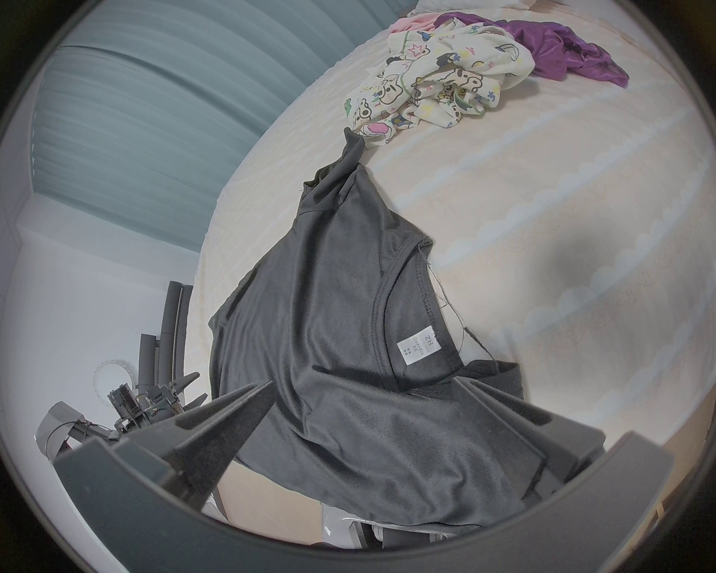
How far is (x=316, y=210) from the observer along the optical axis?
23.4 centimetres

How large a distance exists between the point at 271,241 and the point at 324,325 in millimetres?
227

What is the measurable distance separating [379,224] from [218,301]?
530 mm

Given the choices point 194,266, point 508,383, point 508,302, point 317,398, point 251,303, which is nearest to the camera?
point 508,383

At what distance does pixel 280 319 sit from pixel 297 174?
0.303 m

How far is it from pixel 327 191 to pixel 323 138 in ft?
0.717

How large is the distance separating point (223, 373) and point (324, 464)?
318mm

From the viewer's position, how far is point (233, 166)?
4.144 feet

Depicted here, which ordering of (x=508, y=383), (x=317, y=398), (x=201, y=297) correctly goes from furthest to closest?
(x=201, y=297) > (x=317, y=398) > (x=508, y=383)

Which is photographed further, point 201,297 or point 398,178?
point 201,297

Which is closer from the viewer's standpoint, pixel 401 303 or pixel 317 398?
pixel 401 303

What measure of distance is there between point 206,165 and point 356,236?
6.040ft

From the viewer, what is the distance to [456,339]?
0.133m

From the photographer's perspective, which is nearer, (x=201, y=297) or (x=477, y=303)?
(x=477, y=303)

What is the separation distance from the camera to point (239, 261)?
1.450 feet

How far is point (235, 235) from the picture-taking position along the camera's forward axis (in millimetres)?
527

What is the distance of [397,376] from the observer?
148 mm

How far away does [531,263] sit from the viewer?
4.34 inches

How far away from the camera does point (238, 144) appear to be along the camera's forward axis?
1106 mm

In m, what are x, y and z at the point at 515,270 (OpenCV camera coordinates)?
(0.116, -0.012, 0.117)

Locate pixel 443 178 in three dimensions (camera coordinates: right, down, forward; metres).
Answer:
(0.086, -0.108, 0.166)

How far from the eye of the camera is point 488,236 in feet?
0.439

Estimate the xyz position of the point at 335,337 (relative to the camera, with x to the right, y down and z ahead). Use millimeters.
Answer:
(-23, 52, 196)
